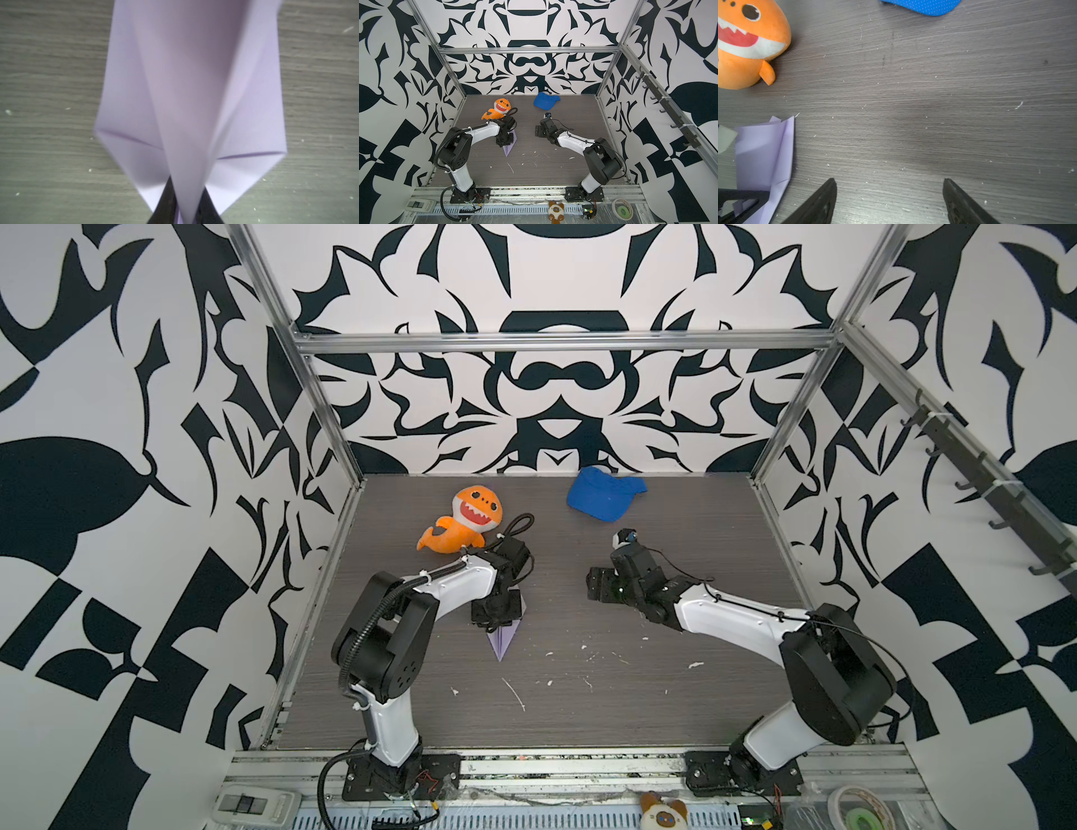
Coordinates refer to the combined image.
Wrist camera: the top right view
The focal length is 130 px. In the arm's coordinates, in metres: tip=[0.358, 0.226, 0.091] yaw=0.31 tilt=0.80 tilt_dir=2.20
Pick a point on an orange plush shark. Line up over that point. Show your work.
Orange plush shark: at (747, 58)
Spot straight below the gripper: (906, 171)
Error right in the image ≈ -0.282 m
Error up in the image ≈ 0.182 m
Image right, in the arm's axes = (cos(yaw), sin(yaw)) = (cos(0.31), sin(0.31)) = (0.952, 0.305)
Image up, in the arm's axes = (-sin(yaw), cos(yaw)) = (-0.305, 0.952)
Move = error right × image right + error up × image up = -0.282 × (0.952, 0.305) + 0.182 × (-0.305, 0.952) = (-0.324, 0.087) m
Goal = tip + move = (0.358, 0.226) + (-0.324, 0.087) = (0.034, 0.313) m
Length of the move = √((-0.324)² + 0.087²) = 0.335 m
Lined up to begin with (within 0.02 m)? 0.335 ≥ 0.02, so no
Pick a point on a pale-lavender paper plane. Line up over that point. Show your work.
Pale-lavender paper plane: at (764, 155)
Spot straight below the gripper: (906, 171)
Error right in the image ≈ -0.258 m
Error up in the image ≈ 0.018 m
Image right, in the arm's axes = (cos(yaw), sin(yaw)) = (cos(0.31), sin(0.31)) = (0.952, 0.305)
Image up, in the arm's axes = (-sin(yaw), cos(yaw)) = (-0.305, 0.952)
Move = error right × image right + error up × image up = -0.258 × (0.952, 0.305) + 0.018 × (-0.305, 0.952) = (-0.251, -0.062) m
Goal = tip + move = (0.358, 0.226) + (-0.251, -0.062) = (0.107, 0.164) m
Length of the move = √((-0.251)² + (-0.062)²) = 0.259 m
Lined up to begin with (within 0.02 m)? 0.259 ≥ 0.02, so no
